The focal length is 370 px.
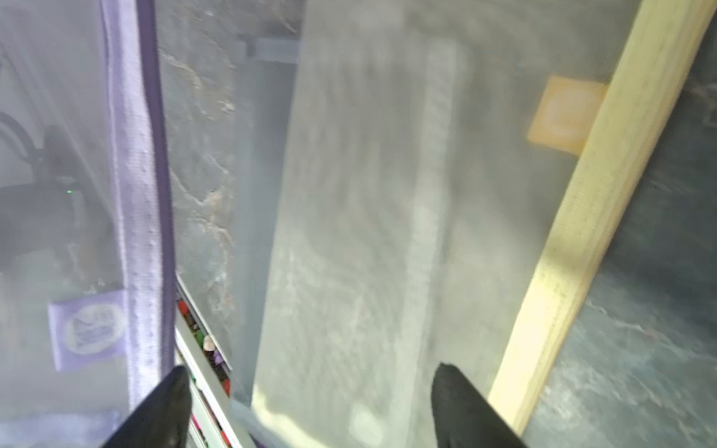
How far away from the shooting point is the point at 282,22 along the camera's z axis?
0.563 feet

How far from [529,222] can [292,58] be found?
123mm

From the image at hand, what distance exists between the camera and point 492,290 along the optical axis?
0.485 feet

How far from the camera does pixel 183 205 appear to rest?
251 millimetres

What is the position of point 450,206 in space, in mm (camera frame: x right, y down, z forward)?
(34, -7, 149)

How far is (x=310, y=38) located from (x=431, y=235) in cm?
10.0

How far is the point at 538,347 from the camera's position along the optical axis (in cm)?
14.4

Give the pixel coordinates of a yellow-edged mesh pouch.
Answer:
(437, 201)

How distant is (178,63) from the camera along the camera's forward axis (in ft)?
0.732

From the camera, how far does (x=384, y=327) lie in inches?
6.96

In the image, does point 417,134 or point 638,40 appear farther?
point 417,134

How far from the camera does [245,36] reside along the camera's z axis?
18.7 centimetres

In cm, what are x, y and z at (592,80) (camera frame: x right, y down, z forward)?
(6.9, -4.1, 11.8)

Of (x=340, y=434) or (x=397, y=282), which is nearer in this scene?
(x=397, y=282)

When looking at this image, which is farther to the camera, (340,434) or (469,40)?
(340,434)

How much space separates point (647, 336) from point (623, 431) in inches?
1.24

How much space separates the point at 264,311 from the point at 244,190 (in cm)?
6.9

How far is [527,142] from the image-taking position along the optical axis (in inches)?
5.12
